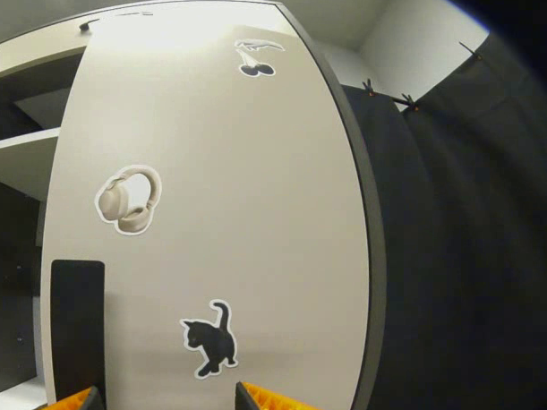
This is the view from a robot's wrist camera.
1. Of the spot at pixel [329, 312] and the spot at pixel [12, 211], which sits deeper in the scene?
The spot at pixel [12, 211].
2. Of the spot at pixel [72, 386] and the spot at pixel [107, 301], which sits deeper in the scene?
The spot at pixel [107, 301].
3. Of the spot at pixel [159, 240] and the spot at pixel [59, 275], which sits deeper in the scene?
The spot at pixel [159, 240].
